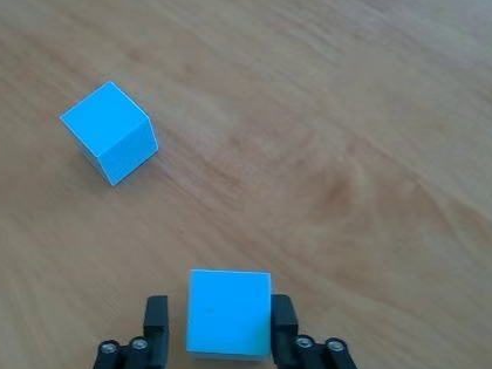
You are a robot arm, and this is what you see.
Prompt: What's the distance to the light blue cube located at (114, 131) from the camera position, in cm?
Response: 20.5 centimetres.

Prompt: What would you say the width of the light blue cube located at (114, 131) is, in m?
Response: About 0.032 metres.

